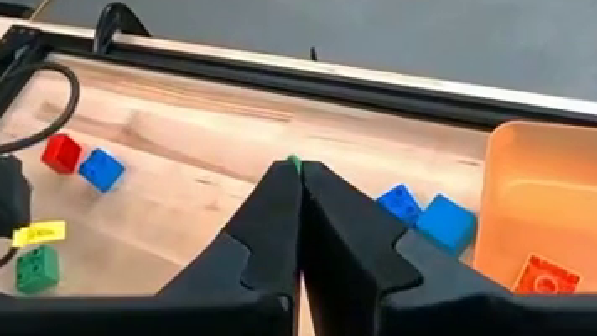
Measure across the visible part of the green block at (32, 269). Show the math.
True span ≈ 4.2 cm
Endpoints: (15, 269), (59, 269)
Span in pixels = 59 - 15 = 44 px
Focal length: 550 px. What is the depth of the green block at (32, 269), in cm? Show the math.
Distance from the camera = focal length * true span / span in pixels = 550 * 4.2 / 44 = 52.5 cm
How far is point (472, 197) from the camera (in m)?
0.41
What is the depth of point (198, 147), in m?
0.54
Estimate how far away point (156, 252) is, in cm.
47.7
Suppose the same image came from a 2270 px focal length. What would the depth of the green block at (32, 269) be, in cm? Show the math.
Distance from the camera = focal length * true span / span in pixels = 2270 * 4.2 / 44 = 216.7 cm
